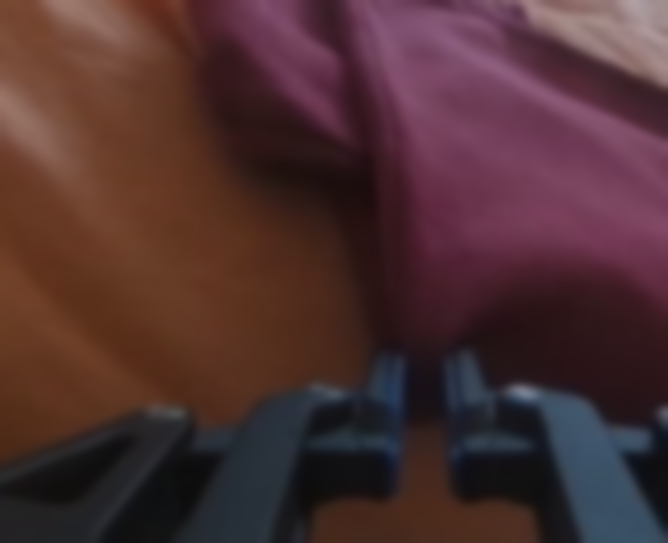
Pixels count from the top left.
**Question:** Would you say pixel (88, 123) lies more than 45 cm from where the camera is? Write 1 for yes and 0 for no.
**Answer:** 0

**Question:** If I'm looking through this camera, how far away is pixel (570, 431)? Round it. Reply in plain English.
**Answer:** About 9 cm from the camera.

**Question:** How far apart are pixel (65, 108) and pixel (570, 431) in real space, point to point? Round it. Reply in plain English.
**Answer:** Around 15 cm, point to point.

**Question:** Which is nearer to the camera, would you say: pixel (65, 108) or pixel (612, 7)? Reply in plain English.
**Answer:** Pixel (65, 108) sits closer.

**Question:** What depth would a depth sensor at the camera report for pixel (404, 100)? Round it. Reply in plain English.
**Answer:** About 21 cm from the camera.

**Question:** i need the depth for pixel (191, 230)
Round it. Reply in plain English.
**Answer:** It's roughly 19 cm from the lens.

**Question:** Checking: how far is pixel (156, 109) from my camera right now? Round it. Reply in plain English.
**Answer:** 20 cm from the camera.

